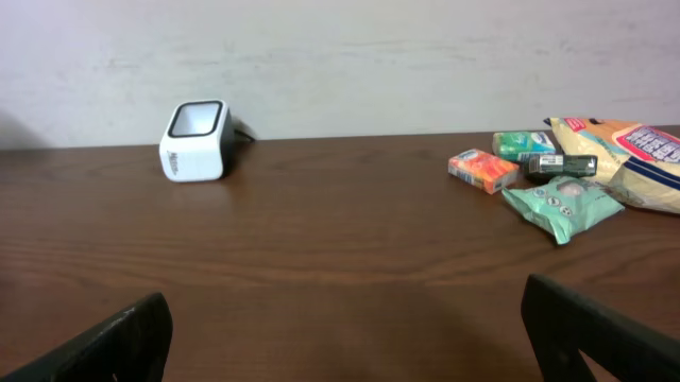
Operator: Is the small teal pack at x=523, y=143 or the spot at x=77, y=114 the nearer one?
Robot: the small teal pack at x=523, y=143
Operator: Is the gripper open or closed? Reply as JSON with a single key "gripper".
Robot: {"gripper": "open"}
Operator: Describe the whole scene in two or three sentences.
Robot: A dark brown wooden surface stands against a pale wall. A white boxy device with a dark-rimmed panel sits on the left, and a group of small packaged items is on the right, including an orange box, a teal packet and a yellowish bag. Two black gripper fingers show at the bottom of the view.
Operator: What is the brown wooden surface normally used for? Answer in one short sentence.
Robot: It is normally used for putting things on or working at.
